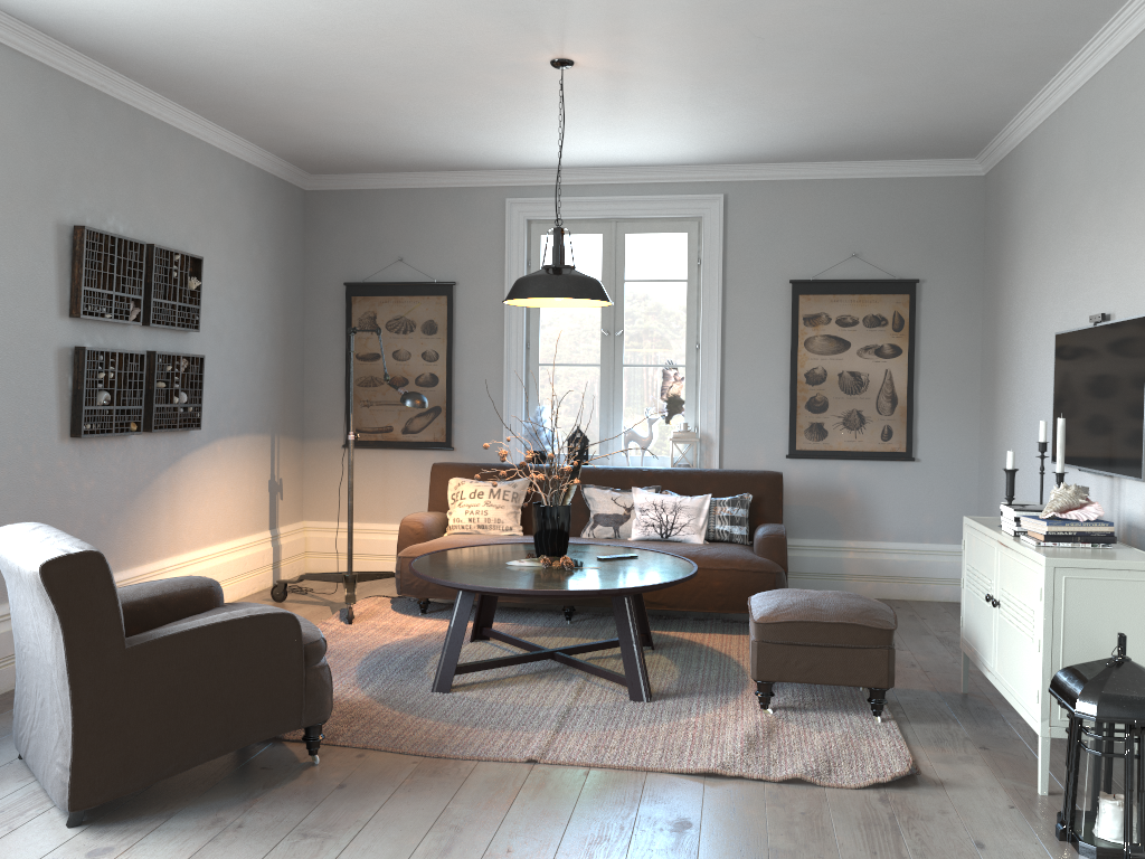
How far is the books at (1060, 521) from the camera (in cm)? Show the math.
Edge pixels: (1019, 522), (1113, 524)
True size ≈ 32.8 cm
Size in the image = √((1113 − 1019)² + (524 − 522)²) = 94 px
Focal length ≈ 990 px
Distance from the camera = focal length × true size / size in the image = 990 × 32.8 / 94 = 345.4 cm
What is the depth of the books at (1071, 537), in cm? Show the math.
Edge pixels: (1029, 536), (1116, 537)
True size ≈ 30.2 cm
Size in the image = √((1116 − 1029)² + (537 − 536)²) = 87 px
Distance from the camera = focal length × true size / size in the image = 990 × 30.2 / 87 = 343.7 cm
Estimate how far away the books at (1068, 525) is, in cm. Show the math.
Edge pixels: (1021, 525), (1114, 528)
True size ≈ 32.5 cm
Size in the image = √((1114 − 1021)² + (528 − 525)²) = 93 px
Distance from the camera = focal length × true size / size in the image = 990 × 32.5 / 93 = 346.0 cm
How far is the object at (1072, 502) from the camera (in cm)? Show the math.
Edge pixels: (1042, 510), (1103, 514)
True size ≈ 21.2 cm
Size in the image = √((1103 − 1042)² + (514 − 510)²) = 61 px
Distance from the camera = focal length × true size / size in the image = 990 × 21.2 / 61 = 344.1 cm
